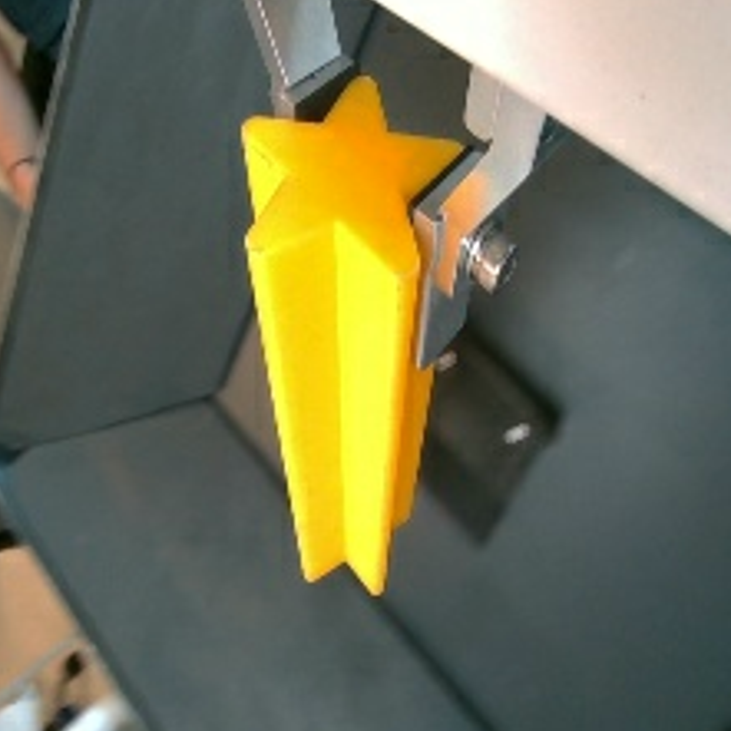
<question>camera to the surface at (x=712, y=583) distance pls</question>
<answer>Roughly 39.5 centimetres.</answer>
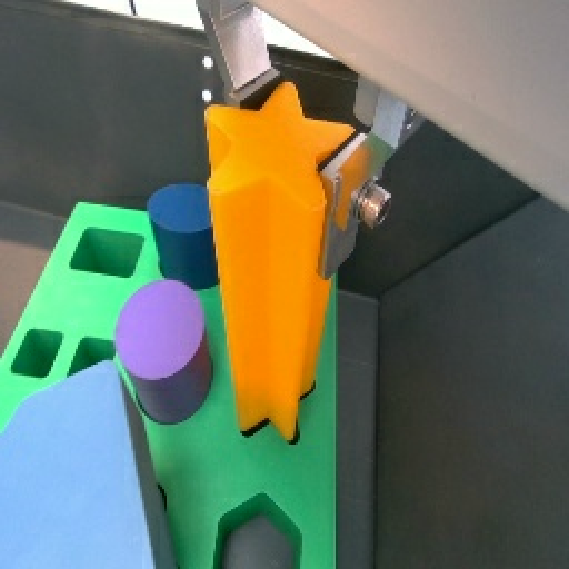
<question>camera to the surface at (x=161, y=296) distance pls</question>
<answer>Roughly 20.5 centimetres.</answer>
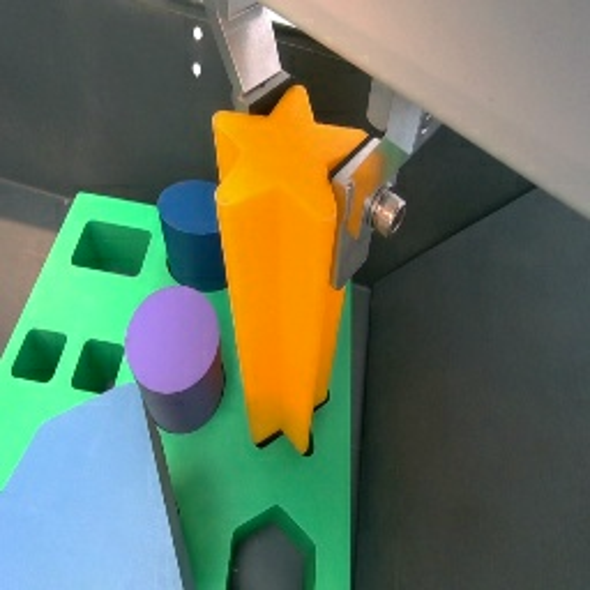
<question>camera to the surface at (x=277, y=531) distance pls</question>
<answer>Roughly 23.0 centimetres.</answer>
